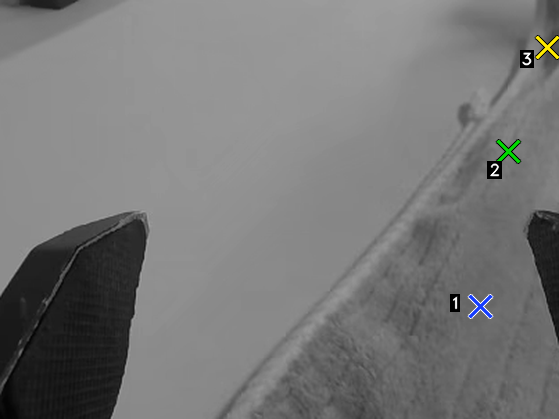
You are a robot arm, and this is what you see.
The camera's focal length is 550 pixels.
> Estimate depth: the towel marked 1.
19.0 centimetres or so.
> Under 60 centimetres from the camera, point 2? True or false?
true
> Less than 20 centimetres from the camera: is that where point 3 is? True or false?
false
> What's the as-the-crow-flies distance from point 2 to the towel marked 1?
My estimate is 9.4 centimetres.
